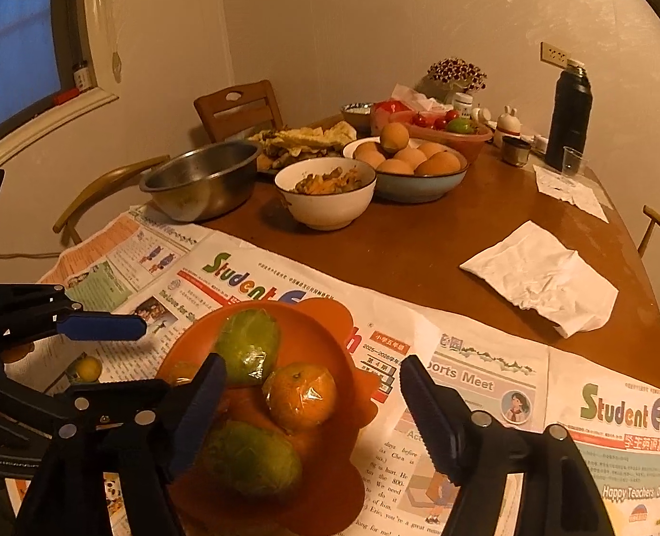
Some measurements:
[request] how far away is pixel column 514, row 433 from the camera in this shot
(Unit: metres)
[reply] Somewhere near 0.064 m.
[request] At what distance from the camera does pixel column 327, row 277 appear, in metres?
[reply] Estimated at 0.253 m.
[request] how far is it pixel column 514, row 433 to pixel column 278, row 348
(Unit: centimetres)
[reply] Close to 14.7 cm.
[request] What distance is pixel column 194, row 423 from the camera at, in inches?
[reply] 2.9 in from the camera.
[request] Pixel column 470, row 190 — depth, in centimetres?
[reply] Estimated at 40.7 cm.
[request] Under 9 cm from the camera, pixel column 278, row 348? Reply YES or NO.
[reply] NO
